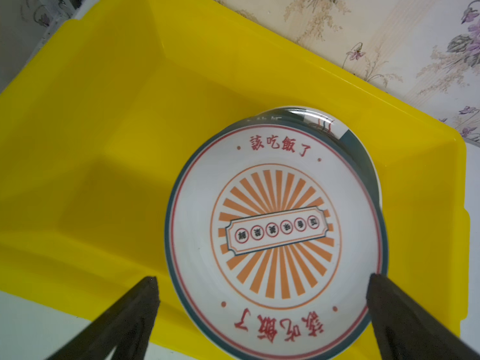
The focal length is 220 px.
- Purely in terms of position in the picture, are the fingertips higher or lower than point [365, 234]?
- In the picture, the fingertips appear lower than point [365, 234].
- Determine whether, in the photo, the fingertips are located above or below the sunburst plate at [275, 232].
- The fingertips appear below the sunburst plate at [275, 232] in the photo.
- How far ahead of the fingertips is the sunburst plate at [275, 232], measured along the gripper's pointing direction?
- Close to 7.0 cm.
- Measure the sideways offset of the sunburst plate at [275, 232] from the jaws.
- 1.0 cm to the right or so.
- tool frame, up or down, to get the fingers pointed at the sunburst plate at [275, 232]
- Shift down.
